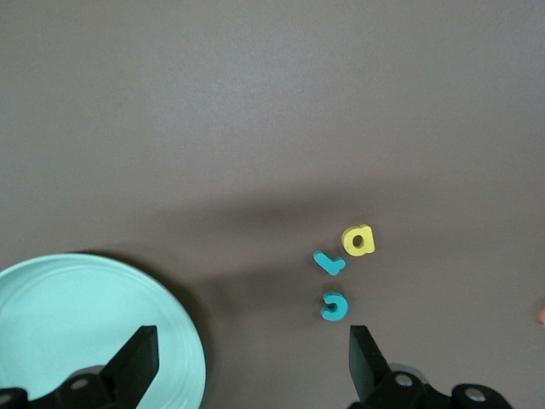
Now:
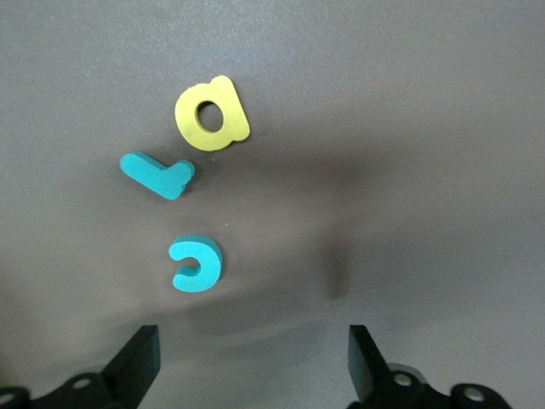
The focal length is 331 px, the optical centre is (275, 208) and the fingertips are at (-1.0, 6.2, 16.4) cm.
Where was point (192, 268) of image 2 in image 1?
[330, 307]
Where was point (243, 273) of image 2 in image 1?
[355, 314]
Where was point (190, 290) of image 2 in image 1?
[329, 319]
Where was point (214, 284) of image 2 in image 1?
[342, 317]
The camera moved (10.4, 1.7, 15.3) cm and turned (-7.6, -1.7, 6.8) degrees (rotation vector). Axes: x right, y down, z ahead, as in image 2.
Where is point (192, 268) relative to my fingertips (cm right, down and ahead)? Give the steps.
Match in image 1: (330, 307)
Lens distortion: small
Without the rotation = (330, 307) rotated by (7.6, 1.7, -6.8) degrees = (347, 254)
Disparity in x = 347 − 192 = 155 px
Pixels from centre = 347 − 275 = 72 px
Depth = (focal length × move right − pixels from centre × move ahead) ÷ disparity = (331 × 10.4 − 72 × 15.3) ÷ 155 = (3442.4 − 1101.6) ÷ 155 = 2340.8 ÷ 155 = 15.1 cm
Right of the camera = (x − centre x) × depth ÷ focal length = (192 − 275) × 15.1 ÷ 331 = -3.8 cm
Down from the camera = (y − centre y) × depth ÷ focal length = (268 − 208) × 15.1 ÷ 331 = 2.7 cm
From the fingertips = (right, down, depth) − fingertips = (-3.8, 2.7, 15.1) − (-1.0, 6.2, 16.4) = (-2.8, -3.5, -1.3) cm
Between the fingers? no
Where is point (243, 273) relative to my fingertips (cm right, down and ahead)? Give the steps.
Match in image 1: (355, 314)
Lens distortion: small
Without the rotation = (355, 314) rotated by (7.6, 1.7, -6.8) degrees = (372, 258)
Disparity in x = 372 − 243 = 129 px
Pixels from centre = 372 − 275 = 97 px
Depth = (focal length × move right − pixels from centre × move ahead) ÷ disparity = (331 × 10.4 − 97 × 15.3) ÷ 129 = (3442.4 − 1484.1) ÷ 129 = 1958.3 ÷ 129 = 15.2 cm
Right of the camera = (x − centre x) × depth ÷ focal length = (243 − 275) × 15.2 ÷ 331 = -1.5 cm
Down from the camera = (y − centre y) × depth ÷ focal length = (273 − 208) × 15.2 ÷ 331 = 3.0 cm
From the fingertips = (right, down, depth) − fingertips = (-1.5, 3.0, 15.2) − (-1.0, 6.2, 16.4) = (-0.5, -3.2, -1.2) cm
Between the fingers? no
